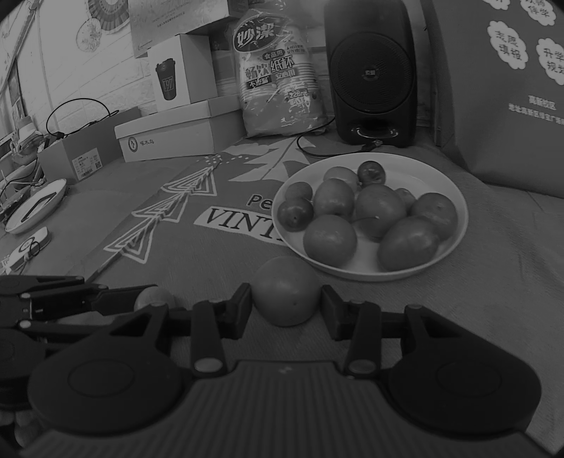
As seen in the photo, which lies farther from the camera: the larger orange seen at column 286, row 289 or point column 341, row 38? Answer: Point column 341, row 38.
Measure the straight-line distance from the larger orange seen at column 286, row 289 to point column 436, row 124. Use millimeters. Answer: ~345mm.
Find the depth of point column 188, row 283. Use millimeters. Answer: ~200mm.
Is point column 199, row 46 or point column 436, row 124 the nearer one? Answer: Point column 436, row 124.
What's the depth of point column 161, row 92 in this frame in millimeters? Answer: ~438mm.
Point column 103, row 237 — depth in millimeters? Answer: ~271mm.
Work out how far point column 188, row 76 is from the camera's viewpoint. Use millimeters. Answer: ~413mm.
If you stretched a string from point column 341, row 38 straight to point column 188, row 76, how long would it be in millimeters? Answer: ~288mm.
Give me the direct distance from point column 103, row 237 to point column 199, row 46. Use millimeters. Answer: ~407mm.
